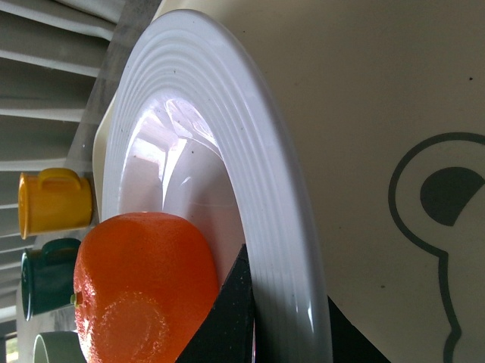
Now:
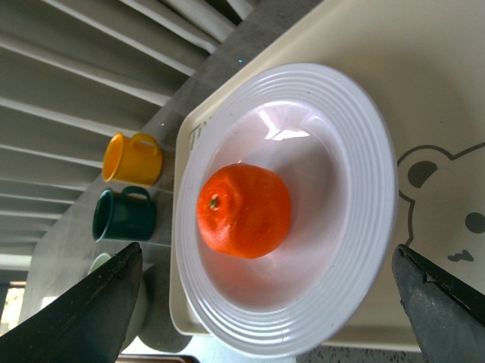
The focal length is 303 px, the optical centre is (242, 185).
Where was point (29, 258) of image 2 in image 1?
[14, 307]
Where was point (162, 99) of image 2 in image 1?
[75, 114]
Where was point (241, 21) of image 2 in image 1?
out of view
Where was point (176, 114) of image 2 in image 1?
[93, 130]
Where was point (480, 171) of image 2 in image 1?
out of view
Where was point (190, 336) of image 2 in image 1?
out of view
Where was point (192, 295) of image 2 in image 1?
out of view
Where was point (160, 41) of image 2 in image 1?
[30, 40]
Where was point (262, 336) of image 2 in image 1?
out of view
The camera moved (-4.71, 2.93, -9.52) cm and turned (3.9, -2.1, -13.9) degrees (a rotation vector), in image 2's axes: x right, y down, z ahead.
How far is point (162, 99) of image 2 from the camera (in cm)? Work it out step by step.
Same point in image 1: (75, 114)
Lens distortion: small
Without the rotation = (75, 114) rotated by (-3.9, 2.1, 13.9) degrees = (110, 101)
Shift in x = 110 - 162 = -52 px
Pixels from centre = 110 - 242 = -132 px
Depth = (focal length * move right - pixels from centre * move ahead) / shift = (303 * (-4.71) - (-132) * (-9.52)) / (-52) = (-1427.13 - 1256.64) / (-52) = -2683.77 / (-52) = 51.6 cm
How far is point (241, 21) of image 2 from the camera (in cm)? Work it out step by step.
Same point in image 1: out of view, so can't triangulate
Depth by eye ≈ 38.9 cm
